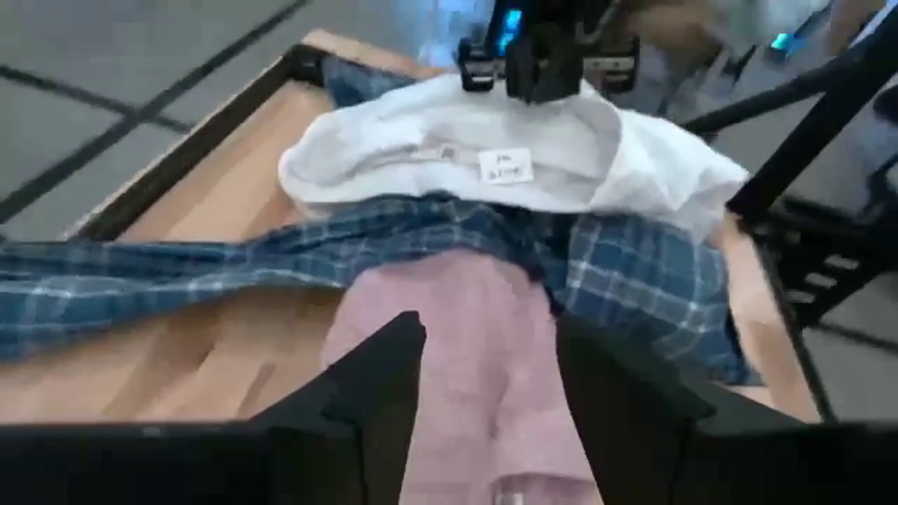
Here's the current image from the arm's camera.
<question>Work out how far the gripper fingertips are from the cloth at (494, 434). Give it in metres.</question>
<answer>0.246</answer>
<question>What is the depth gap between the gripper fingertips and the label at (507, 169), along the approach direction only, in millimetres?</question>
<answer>336</answer>
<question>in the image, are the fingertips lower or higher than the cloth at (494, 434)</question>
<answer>higher</answer>
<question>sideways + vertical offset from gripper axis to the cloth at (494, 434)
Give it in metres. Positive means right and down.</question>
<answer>[0.020, 0.178]</answer>
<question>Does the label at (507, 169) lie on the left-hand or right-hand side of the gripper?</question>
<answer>right</answer>
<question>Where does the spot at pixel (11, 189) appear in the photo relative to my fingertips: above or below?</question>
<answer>above</answer>
